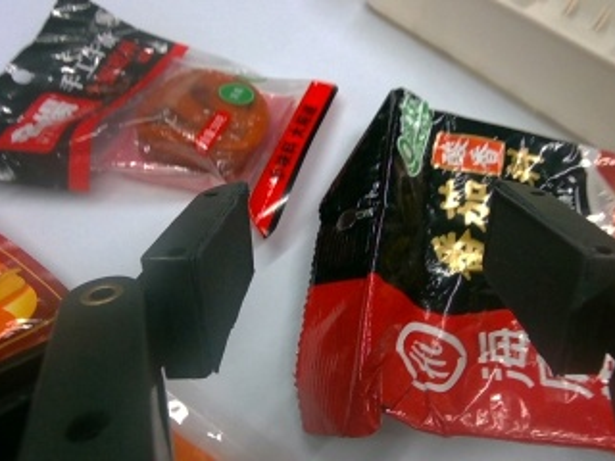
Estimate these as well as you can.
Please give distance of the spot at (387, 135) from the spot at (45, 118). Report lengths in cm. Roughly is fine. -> It comes to 16 cm.
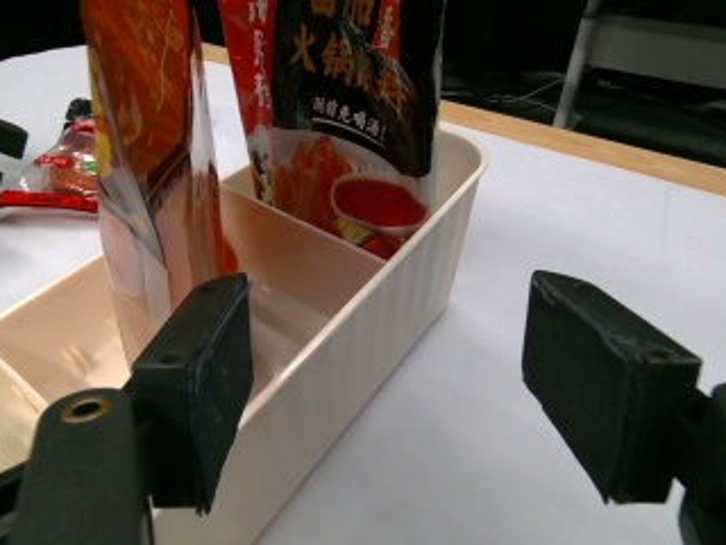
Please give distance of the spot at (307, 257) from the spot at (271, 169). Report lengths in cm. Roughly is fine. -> It comes to 5 cm.
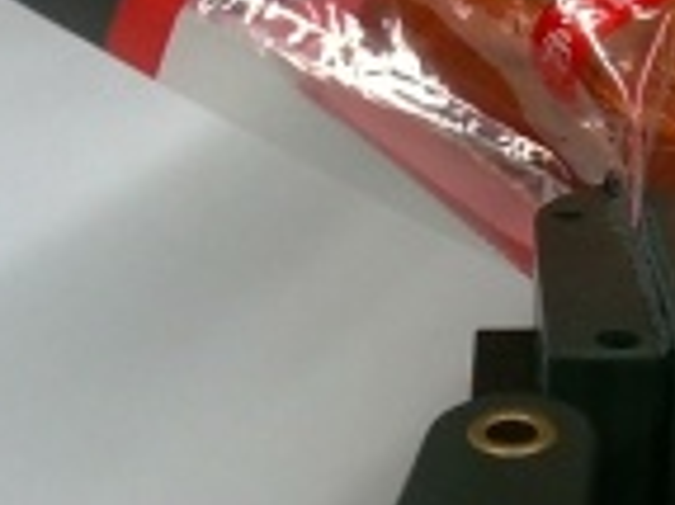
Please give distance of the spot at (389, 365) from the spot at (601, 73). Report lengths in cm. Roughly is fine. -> It comes to 14 cm.
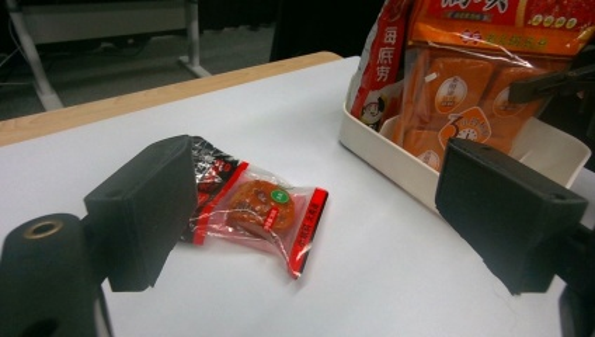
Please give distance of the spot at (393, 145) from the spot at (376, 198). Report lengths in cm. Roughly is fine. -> It comes to 6 cm.
